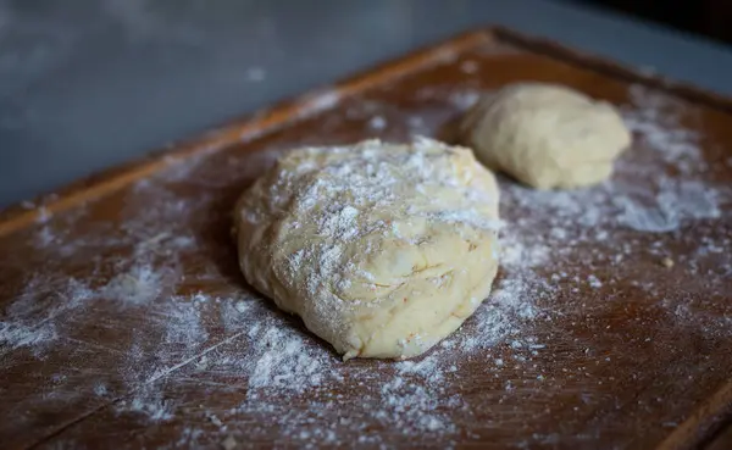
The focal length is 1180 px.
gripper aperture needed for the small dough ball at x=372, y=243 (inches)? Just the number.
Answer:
4.7
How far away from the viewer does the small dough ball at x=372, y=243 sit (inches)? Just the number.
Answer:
21.0
